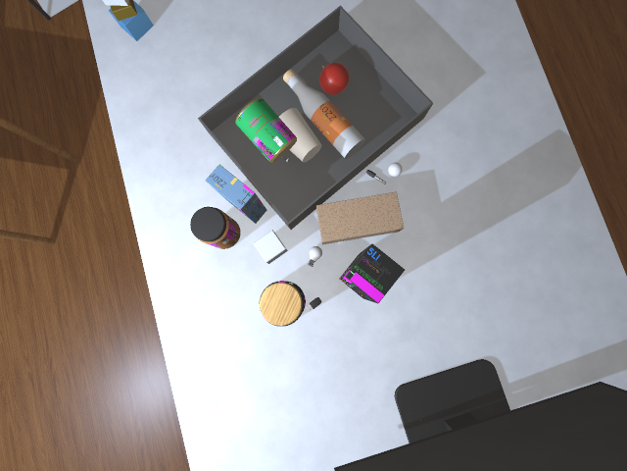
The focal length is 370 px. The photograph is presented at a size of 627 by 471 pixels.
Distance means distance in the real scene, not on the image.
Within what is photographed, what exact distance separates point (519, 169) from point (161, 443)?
5.321 ft

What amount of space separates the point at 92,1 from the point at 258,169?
597mm

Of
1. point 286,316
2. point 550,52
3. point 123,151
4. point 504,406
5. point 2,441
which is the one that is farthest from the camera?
point 550,52

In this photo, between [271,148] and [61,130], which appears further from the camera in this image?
[61,130]

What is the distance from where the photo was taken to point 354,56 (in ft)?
2.873

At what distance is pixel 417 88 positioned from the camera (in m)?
0.786

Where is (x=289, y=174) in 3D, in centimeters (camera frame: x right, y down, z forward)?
(-5.4, -13.9, 84.1)

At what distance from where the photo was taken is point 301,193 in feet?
2.738

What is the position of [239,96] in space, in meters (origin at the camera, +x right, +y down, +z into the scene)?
(-0.164, -0.308, 0.822)

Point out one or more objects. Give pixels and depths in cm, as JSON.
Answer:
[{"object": "can", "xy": [265, 130], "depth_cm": 71.9}, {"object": "cube", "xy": [269, 246], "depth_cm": 77.3}, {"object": "box", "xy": [371, 274], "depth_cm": 60.1}, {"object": "monitor", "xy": [506, 438], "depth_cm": 61.0}]

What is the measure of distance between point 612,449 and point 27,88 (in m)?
2.334

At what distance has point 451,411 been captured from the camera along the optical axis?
76.3 centimetres

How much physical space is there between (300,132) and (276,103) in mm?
138

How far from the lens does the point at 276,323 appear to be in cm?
70.9

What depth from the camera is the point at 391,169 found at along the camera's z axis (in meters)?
0.815

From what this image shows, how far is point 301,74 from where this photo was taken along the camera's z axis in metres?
0.872

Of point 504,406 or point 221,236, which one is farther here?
point 504,406

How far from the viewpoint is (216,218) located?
2.290 feet
